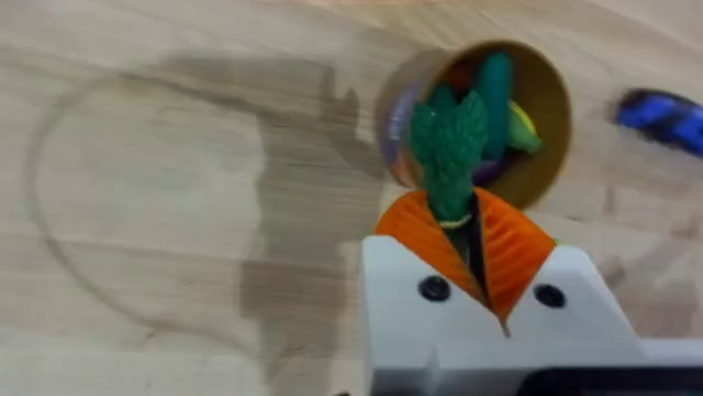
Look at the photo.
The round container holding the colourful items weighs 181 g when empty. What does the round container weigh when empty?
The round container weighs 181 g when empty.
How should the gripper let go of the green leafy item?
Lower it close to the surface or container below before opening the fingers gently.
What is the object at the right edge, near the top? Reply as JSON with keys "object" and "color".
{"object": "small blurry item, type unclear", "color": "blue and black"}
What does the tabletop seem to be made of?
It seems to be made of light-coloured wood or a wood-look laminate.
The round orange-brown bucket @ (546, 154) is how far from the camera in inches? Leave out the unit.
12.8
